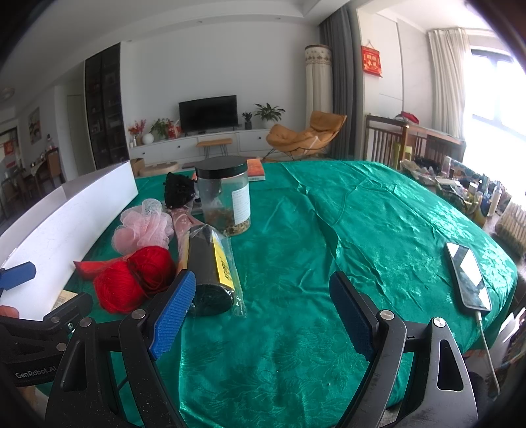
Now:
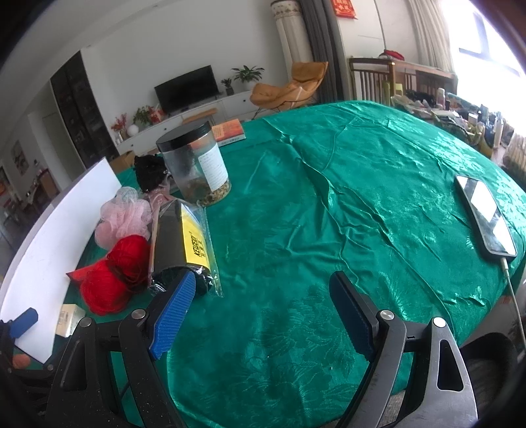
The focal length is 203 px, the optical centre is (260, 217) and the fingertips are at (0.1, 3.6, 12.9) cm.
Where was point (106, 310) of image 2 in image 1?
[118, 309]
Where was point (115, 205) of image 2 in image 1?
[140, 215]
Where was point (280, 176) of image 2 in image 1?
[295, 224]
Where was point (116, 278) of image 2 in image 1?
[135, 282]
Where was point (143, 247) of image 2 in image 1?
[167, 259]
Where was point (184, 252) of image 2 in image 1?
[217, 273]
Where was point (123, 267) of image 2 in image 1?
[145, 273]
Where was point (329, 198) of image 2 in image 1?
[337, 250]
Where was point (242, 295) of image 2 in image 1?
[257, 318]
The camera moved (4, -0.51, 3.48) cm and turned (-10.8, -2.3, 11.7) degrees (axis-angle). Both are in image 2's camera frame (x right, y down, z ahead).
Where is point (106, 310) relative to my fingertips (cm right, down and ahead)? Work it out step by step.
In image 1: (118, 309)
Lens distortion: too large to triangulate
Estimated depth ≈ 15.6 cm
Right of the camera ≈ -16.9 cm
Down from the camera ≈ 10.1 cm
Offset = (right, down, depth) − fingertips = (-16.9, 10.1, 15.6) − (0.1, 3.6, 12.9) = (-17.0, 6.5, 2.7) cm
Between the fingers? no
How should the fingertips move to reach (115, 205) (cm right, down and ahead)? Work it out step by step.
In image 1: (140, 215)
Lens distortion: too large to triangulate
Estimated depth ≈ 24.0 cm
Right of the camera ≈ -21.1 cm
Down from the camera ≈ -1.8 cm
Offset = (right, down, depth) − fingertips = (-21.1, -1.8, 24.0) − (0.1, 3.6, 12.9) = (-21.2, -5.4, 11.1) cm
Between the fingers? no
